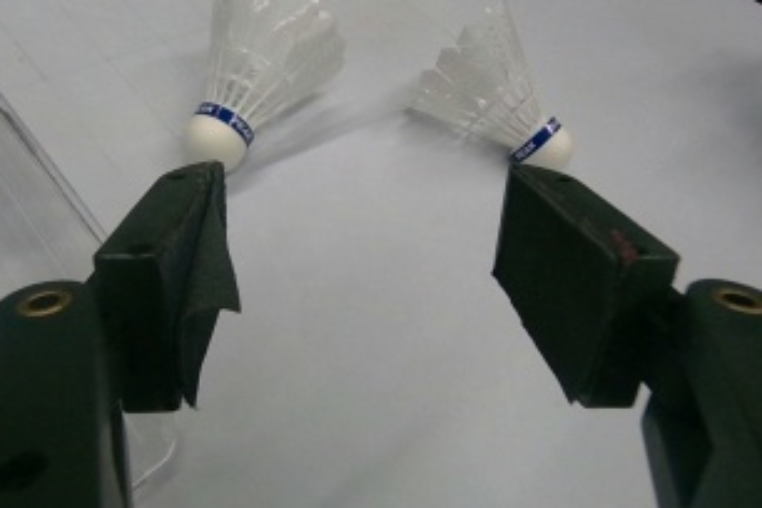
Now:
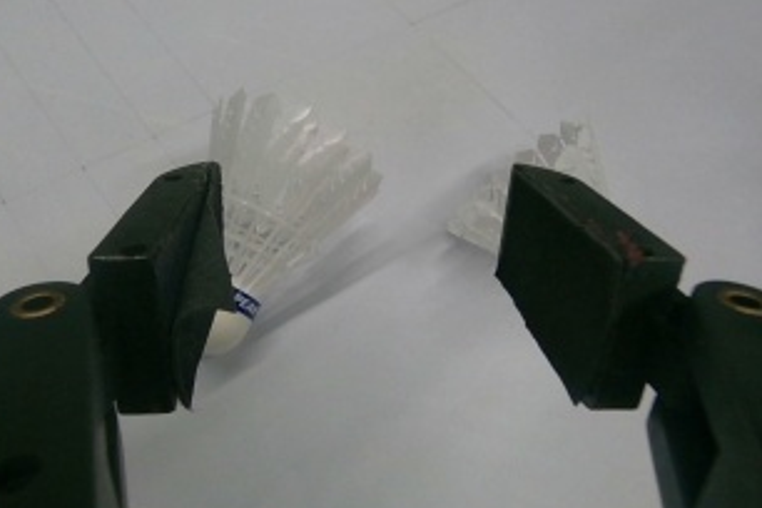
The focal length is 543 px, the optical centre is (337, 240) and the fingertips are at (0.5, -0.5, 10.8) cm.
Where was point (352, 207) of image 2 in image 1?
[323, 67]
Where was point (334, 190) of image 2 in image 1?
[309, 42]
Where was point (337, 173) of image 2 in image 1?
[311, 26]
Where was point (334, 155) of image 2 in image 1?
[308, 13]
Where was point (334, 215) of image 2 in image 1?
[308, 68]
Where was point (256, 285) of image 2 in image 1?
[251, 115]
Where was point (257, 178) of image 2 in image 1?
[248, 29]
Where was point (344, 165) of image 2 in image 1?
[316, 20]
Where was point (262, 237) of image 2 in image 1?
[254, 75]
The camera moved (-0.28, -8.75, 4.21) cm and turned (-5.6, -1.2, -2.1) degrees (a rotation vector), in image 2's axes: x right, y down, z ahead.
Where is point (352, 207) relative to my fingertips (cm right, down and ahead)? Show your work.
Match in image 1: (323, 67)
Lens distortion: small
With the camera's turn undone = (323, 67) rotated by (5.6, 1.2, 2.1) degrees = (342, 6)
Parallax in y = 6 - 207 = -201 px
Pixels from centre = 6 - 240 = -234 px
Depth = (focal length · move down - pixels from centre · move ahead) / parallax = (543 · (-8.75) - (-234) · 4.21) / (-201) = (-4751.25 - (-985.14)) / (-201) = -3766.11 / (-201) = 18.7 cm
Right of the camera = (x - centre x) · depth / focal length = (352 - 337) · 18.7 / 543 = 0.5 cm
Down from the camera = (y - centre y) · depth / focal length = (207 - 240) · 18.7 / 543 = -1.1 cm
From the fingertips = (right, down, depth) - fingertips = (0.5, -1.1, 18.7) - (0.5, -0.5, 10.8) = (0.0, -0.6, 7.9) cm
If I closed now, would that point be between the fingertips? no
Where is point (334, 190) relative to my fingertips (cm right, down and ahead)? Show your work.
Match in image 1: (309, 42)
Lens distortion: small
With the camera's turn undone = (309, 42) rotated by (5.6, 1.2, 2.1) degrees = (328, -21)
Parallax in y = -21 - 190 = -211 px
Pixels from centre = -21 - 240 = -261 px
Depth = (focal length · move down - pixels from centre · move ahead) / parallax = (543 · (-8.75) - (-261) · 4.21) / (-211) = (-4751.25 - (-1098.81)) / (-211) = -3652.44 / (-211) = 17.3 cm
Right of the camera = (x - centre x) · depth / focal length = (334 - 337) · 17.3 / 543 = -0.1 cm
Down from the camera = (y - centre y) · depth / focal length = (190 - 240) · 17.3 / 543 = -1.6 cm
From the fingertips = (right, down, depth) - fingertips = (-0.1, -1.6, 17.3) - (0.5, -0.5, 10.8) = (-0.6, -1.1, 6.5) cm
If I closed now, would that point be between the fingertips? no
